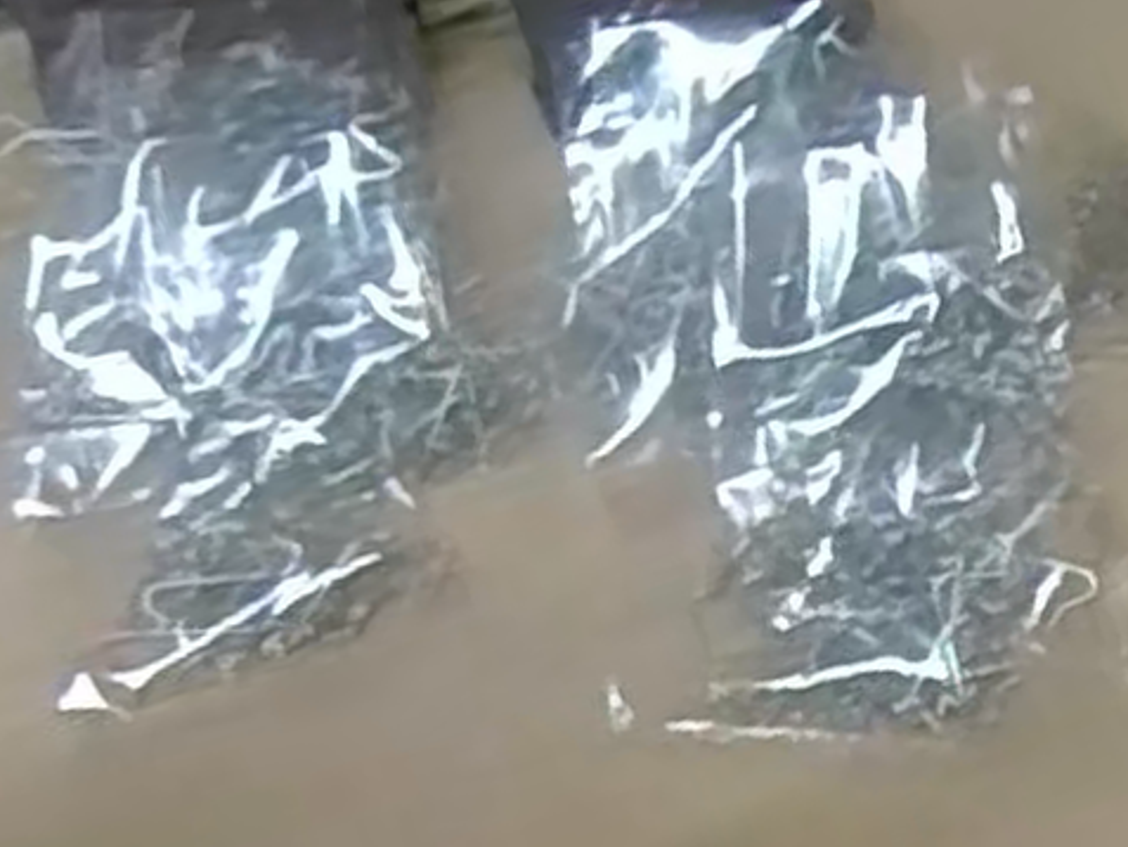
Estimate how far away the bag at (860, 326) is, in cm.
46.0
